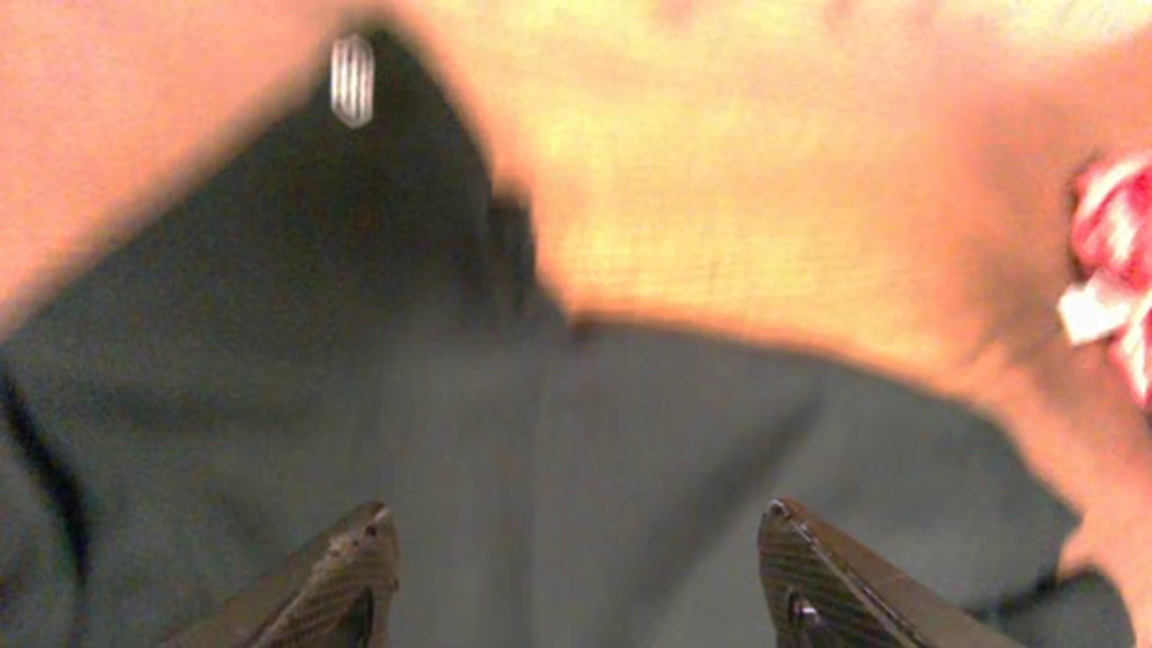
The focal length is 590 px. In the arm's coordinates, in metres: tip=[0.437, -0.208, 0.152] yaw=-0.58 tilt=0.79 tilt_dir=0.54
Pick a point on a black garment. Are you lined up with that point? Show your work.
Black garment: at (314, 357)
Spot straight below the gripper: (419, 492)
Offset right in the image ≈ -0.045 m
Offset up in the image ≈ 0.052 m
Image right, in the arm's axes = (cos(yaw), sin(yaw)) = (cos(-0.58), sin(-0.58)) = (0.836, -0.548)
Image up, in the arm's axes = (-sin(yaw), cos(yaw)) = (0.548, 0.836)
Move = offset right · image right + offset up · image up = -0.045 · (0.836, -0.548) + 0.052 · (0.548, 0.836) = (-0.009, 0.068) m
Target = tip + move = (0.437, -0.208) + (-0.009, 0.068) = (0.428, -0.140) m
Length of the move = √((-0.009)² + 0.068²) = 0.069 m
Lined up (within 0.02 m)? 0.069 ≥ 0.02, so no
